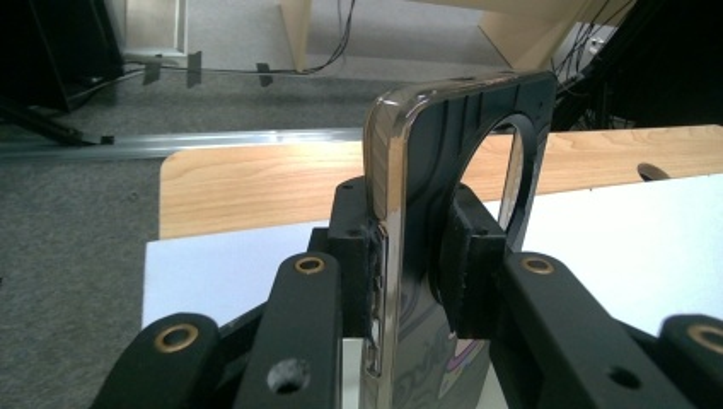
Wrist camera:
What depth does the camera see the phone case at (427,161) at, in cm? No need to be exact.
8cm
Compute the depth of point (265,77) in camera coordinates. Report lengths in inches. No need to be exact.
58in
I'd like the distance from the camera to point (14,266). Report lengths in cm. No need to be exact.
87cm
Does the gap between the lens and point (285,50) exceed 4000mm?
No
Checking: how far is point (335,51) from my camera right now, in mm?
1619mm
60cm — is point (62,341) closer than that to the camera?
No
